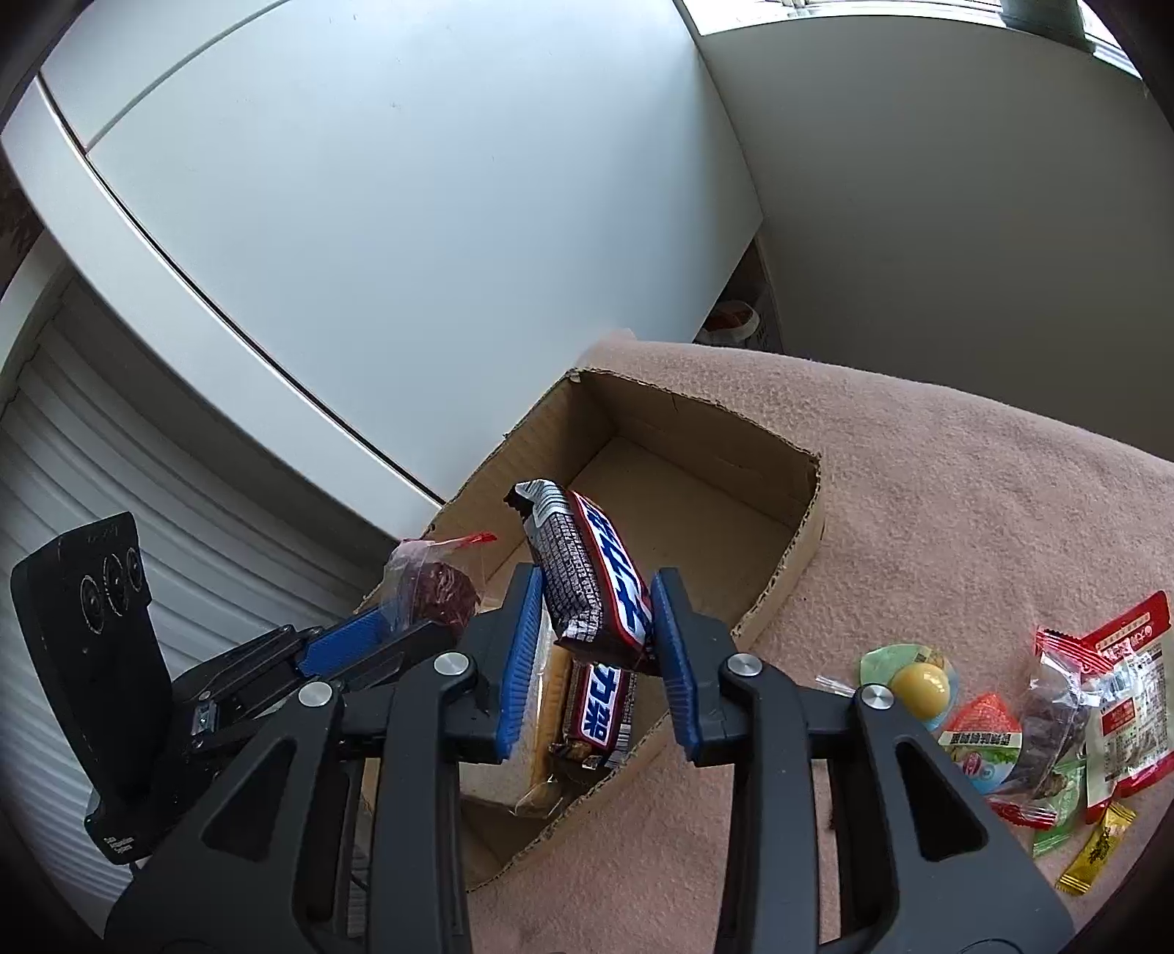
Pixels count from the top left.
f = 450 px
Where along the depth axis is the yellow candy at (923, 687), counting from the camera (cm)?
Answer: I'd estimate 12.9 centimeters.
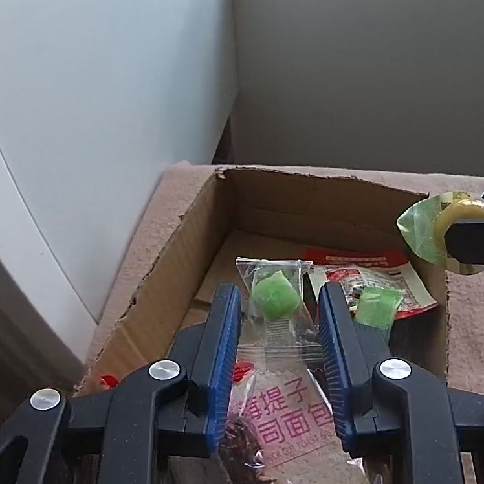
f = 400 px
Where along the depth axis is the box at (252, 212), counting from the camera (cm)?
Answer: I'd estimate 31.8 centimeters.
